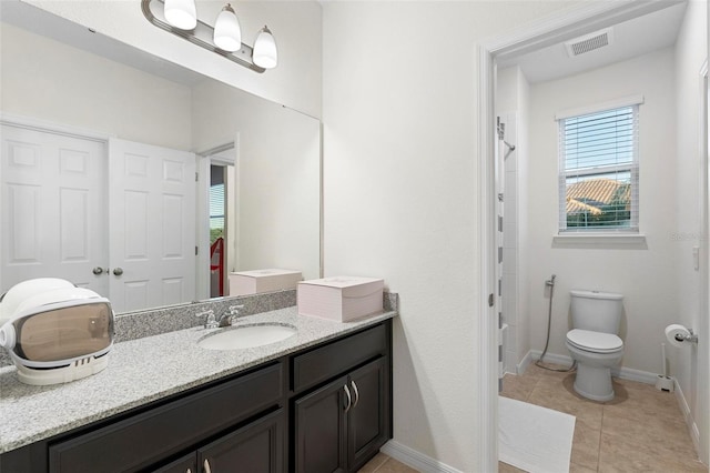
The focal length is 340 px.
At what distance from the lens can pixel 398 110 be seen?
1849 millimetres

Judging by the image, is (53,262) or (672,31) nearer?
(53,262)

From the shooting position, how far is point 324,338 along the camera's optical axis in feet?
4.67

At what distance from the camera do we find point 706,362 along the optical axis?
5.16ft

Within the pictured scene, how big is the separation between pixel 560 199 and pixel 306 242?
2.48m

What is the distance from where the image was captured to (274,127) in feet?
6.52

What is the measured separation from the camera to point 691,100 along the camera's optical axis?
2.04 metres

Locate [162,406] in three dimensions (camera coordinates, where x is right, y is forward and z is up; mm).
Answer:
(-531, 947, -470)

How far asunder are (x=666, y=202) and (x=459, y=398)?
7.96ft

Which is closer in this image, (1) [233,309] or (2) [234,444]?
(2) [234,444]

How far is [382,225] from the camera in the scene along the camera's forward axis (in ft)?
6.29

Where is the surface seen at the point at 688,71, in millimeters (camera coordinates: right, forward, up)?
(2054, 2113, 1015)

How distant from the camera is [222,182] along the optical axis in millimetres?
1776

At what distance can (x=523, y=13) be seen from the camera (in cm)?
148

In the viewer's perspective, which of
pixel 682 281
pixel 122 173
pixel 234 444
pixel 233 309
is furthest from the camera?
pixel 682 281

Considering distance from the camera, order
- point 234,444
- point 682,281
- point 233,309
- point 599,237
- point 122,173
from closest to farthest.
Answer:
point 234,444 < point 122,173 < point 233,309 < point 682,281 < point 599,237

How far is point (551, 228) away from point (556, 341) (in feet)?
3.47

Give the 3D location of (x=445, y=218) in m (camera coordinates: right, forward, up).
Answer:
(0.45, 1.69, 0.09)

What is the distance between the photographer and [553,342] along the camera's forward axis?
3221 millimetres

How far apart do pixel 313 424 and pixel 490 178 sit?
1314 millimetres

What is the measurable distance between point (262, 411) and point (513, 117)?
2.91m

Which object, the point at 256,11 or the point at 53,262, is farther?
the point at 256,11

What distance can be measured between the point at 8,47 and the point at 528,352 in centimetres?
388
